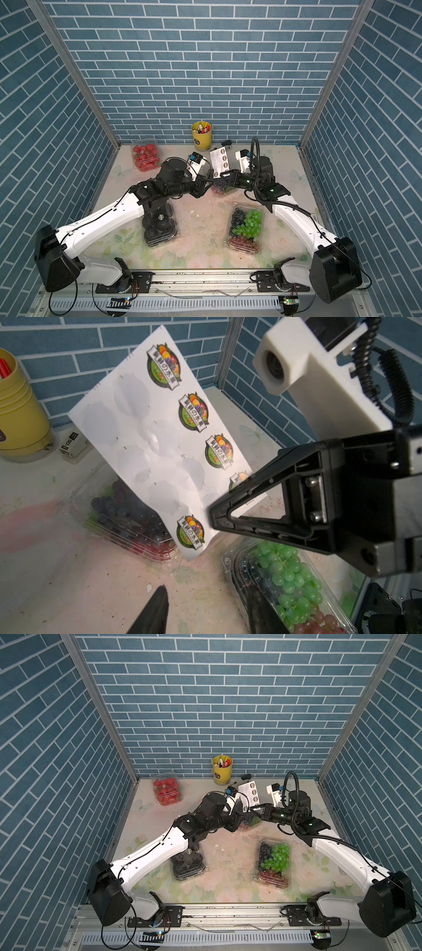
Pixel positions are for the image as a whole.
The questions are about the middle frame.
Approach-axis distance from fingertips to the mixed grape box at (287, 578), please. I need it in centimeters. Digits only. 13.4
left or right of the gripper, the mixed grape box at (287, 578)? right
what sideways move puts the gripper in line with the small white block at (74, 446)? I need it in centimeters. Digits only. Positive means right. -27.8
